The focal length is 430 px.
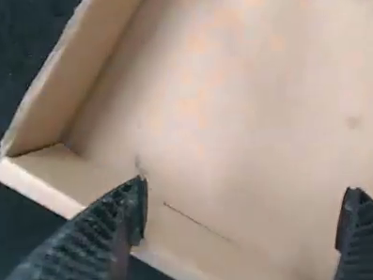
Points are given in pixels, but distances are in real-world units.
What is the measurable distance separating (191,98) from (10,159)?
0.08 meters

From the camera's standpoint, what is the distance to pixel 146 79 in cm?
18.3

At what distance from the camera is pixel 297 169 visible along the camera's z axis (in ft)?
0.61

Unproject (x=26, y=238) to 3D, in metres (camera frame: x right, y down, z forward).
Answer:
(-0.069, 0.042, 0.184)

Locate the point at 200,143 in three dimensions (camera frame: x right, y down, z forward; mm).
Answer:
(6, 1, 185)

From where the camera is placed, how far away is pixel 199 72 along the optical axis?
0.600 feet

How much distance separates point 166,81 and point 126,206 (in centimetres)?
8.0

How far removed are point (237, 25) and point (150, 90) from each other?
1.86 inches

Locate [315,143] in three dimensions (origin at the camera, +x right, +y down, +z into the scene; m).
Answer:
(0.056, 0.001, 0.185)

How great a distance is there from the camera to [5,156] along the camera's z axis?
138mm

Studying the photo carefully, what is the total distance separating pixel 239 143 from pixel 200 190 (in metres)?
0.03

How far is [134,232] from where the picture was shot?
12.2 cm

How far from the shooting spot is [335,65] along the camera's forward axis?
0.600ft

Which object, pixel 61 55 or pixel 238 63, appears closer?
pixel 61 55

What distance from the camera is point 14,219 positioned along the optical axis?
0.600ft

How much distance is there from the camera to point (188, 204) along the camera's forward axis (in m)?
0.19

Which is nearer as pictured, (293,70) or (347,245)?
(347,245)

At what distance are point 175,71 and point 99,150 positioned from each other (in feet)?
0.16

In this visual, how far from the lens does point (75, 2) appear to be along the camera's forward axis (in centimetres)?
18.1

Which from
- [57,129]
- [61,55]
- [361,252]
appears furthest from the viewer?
[57,129]

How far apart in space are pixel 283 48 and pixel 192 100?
1.77 inches

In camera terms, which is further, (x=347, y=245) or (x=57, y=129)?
(x=57, y=129)

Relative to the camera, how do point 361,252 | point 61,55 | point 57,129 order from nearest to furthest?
point 361,252
point 61,55
point 57,129
